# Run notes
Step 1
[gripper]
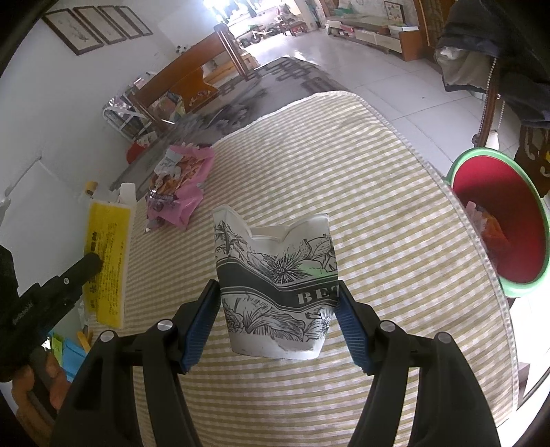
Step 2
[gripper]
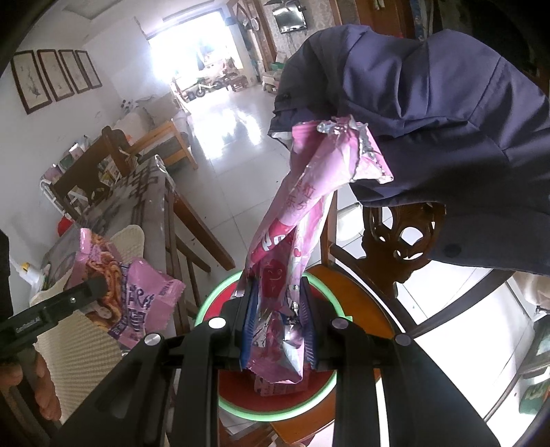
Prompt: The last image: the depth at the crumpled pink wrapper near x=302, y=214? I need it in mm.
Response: Approximately 85 mm.

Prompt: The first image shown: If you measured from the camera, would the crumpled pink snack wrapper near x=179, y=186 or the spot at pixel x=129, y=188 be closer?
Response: The spot at pixel x=129, y=188.

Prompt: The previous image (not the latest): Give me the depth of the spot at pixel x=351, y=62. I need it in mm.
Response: Approximately 1660 mm.

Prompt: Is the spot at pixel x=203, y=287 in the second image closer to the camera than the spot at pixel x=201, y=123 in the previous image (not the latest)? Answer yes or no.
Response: No.

